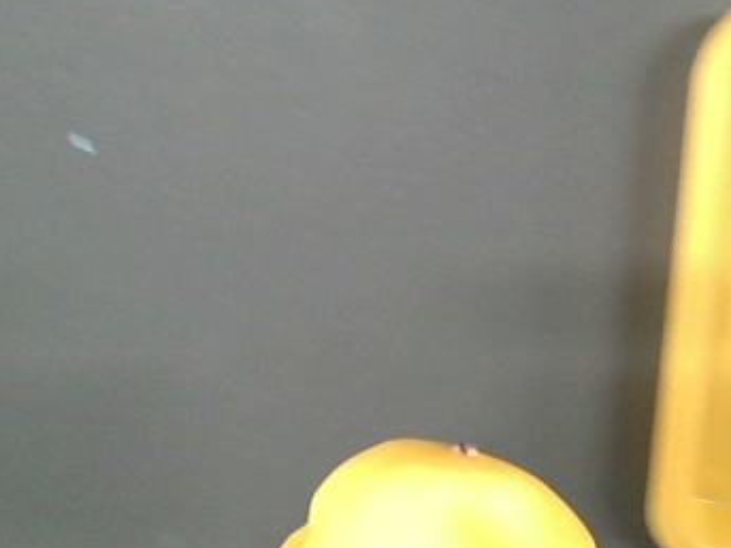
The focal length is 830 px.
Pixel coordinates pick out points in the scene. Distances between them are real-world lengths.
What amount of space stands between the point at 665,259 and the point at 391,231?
12.7 cm

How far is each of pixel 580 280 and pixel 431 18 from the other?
13.2cm

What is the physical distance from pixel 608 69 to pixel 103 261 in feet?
0.804

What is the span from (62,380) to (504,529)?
0.328 meters

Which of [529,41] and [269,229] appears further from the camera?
[269,229]

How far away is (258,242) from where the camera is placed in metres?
0.394

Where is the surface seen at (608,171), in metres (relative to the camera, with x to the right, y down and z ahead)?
(0.109, -0.046, 0.365)

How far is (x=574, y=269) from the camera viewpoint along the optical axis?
0.376 metres

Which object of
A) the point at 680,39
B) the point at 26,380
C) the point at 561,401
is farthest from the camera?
the point at 26,380

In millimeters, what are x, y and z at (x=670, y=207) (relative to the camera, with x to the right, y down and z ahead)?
(138, -30, 364)

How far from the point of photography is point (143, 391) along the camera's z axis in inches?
16.40

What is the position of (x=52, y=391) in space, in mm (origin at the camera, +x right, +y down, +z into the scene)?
(-151, 58, 423)

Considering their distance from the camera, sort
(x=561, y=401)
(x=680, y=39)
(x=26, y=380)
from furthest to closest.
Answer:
(x=26, y=380)
(x=561, y=401)
(x=680, y=39)

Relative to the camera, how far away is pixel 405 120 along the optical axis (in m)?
0.374

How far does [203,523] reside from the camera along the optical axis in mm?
427

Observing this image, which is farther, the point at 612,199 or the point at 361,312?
the point at 361,312

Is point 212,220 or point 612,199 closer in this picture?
point 612,199

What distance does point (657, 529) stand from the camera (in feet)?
1.201

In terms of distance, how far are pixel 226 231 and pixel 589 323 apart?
17.3 cm

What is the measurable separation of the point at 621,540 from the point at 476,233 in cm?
17.5

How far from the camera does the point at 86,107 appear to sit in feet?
1.286

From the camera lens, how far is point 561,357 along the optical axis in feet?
1.263

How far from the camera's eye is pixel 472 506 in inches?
5.57
